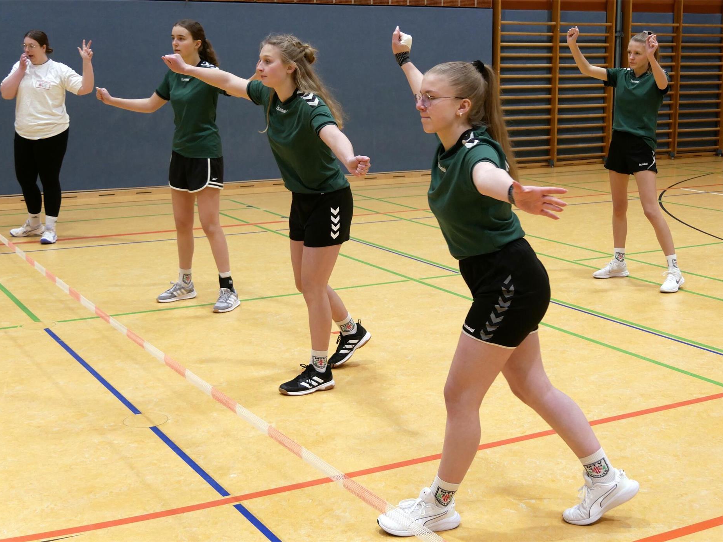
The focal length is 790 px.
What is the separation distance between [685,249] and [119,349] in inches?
192

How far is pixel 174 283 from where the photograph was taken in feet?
18.1

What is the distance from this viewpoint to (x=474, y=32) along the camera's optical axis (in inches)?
492

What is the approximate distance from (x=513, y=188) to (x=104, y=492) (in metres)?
1.79

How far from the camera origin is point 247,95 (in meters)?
3.99

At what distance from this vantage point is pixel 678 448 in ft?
10.2

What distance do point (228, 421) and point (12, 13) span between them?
310 inches

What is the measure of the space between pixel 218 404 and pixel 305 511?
43.9 inches

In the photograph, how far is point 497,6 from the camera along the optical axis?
12.6 metres

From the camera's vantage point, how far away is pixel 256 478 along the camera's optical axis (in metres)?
2.91

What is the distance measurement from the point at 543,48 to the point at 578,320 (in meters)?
9.63

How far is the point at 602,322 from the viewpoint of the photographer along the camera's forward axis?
15.8ft

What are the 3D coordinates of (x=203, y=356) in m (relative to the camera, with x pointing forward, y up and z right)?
(4.32, -0.47, -0.86)

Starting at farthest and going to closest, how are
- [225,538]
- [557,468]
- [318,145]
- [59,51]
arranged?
[59,51] > [318,145] > [557,468] > [225,538]

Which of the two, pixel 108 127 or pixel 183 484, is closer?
pixel 183 484

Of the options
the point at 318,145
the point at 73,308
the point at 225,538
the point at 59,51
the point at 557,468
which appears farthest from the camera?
the point at 59,51

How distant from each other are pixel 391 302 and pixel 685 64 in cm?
1148

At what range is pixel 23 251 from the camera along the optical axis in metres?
6.94

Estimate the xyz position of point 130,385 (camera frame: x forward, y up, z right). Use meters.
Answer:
(3.86, -0.56, -1.13)

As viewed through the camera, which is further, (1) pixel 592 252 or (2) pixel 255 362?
(1) pixel 592 252

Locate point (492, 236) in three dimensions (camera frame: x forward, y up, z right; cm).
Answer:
(237, 10, 39)

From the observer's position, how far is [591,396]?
3638 millimetres

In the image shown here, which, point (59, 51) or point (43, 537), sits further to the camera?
point (59, 51)
